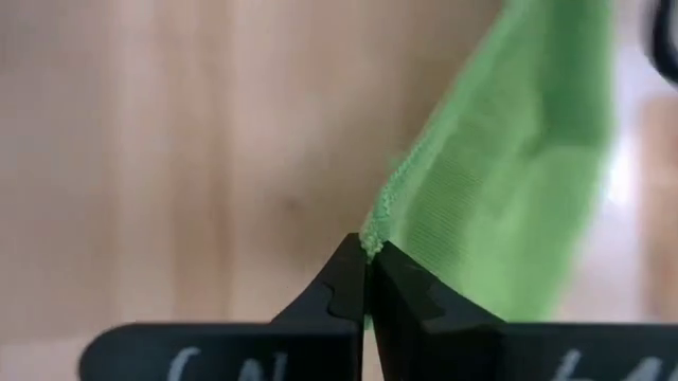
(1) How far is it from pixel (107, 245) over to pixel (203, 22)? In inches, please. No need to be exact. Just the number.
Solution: 4
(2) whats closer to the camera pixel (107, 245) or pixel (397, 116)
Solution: pixel (107, 245)
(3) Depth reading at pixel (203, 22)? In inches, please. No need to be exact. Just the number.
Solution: 6
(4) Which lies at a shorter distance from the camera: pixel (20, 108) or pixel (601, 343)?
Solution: pixel (601, 343)
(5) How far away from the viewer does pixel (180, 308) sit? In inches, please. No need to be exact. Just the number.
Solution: 6
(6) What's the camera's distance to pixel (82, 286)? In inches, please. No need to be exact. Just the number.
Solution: 6
